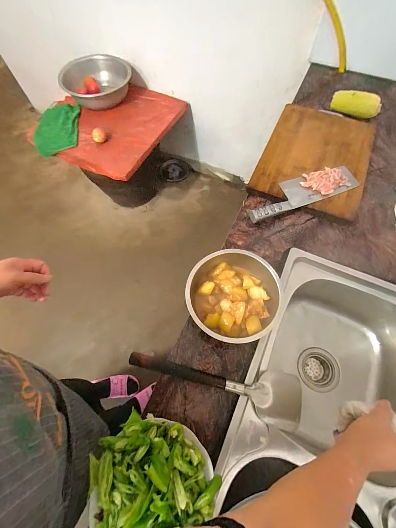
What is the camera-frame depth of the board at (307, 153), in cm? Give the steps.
Edge pixels: (266, 143), (366, 176)
True size parallel to the image plane ≈ 29.2 cm
Apparent size = √((366 - 266)² + (176 - 143)²) = 105 px
Focal length ≈ 240 px
Distance from the camera = focal length × true size / apparent size = 240 × 29.2 / 105 = 66.7 cm
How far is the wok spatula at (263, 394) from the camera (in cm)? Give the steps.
Edge pixels: (131, 353), (300, 419)
True size parallel to the image plane ≈ 35.8 cm
Apparent size = √((300 - 131)² + (419 - 353)²) = 181 px
Distance from the camera = focal length × true size / apparent size = 240 × 35.8 / 181 = 47.5 cm
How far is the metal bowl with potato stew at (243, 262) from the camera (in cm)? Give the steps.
Edge pixels: (184, 296), (281, 296)
True size parallel to the image plane ≈ 20.7 cm
Apparent size = 281 - 184 = 97 px
Distance from the camera = focal length × true size / apparent size = 240 × 20.7 / 97 = 51.2 cm
